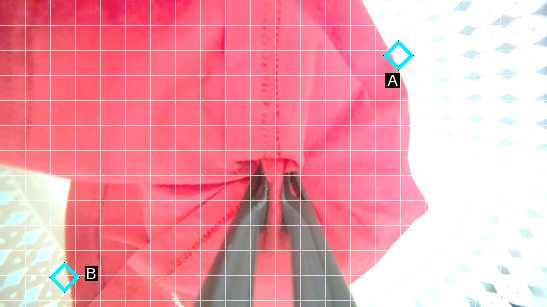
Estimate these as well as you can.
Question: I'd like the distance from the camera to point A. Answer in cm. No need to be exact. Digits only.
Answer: 14

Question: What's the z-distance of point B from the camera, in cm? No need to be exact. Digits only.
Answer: 11

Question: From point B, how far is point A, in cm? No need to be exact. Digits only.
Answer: 25

